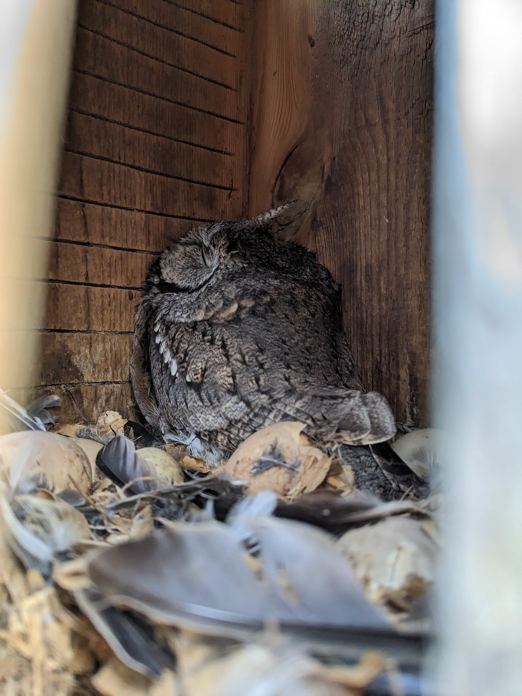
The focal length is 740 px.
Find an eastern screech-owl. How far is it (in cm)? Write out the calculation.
Pixel: (246, 344)
Endpoints: (149, 271), (381, 441)
Apparent size = √((381 - 149)² + (441 - 271)²) = 288 px
True size ≈ 14.5 cm
Depth = focal length · true size / apparent size = 740 · 14.5 / 288 = 37.3 cm
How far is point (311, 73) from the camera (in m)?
0.406
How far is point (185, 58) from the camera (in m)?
0.408
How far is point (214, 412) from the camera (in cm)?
35.1
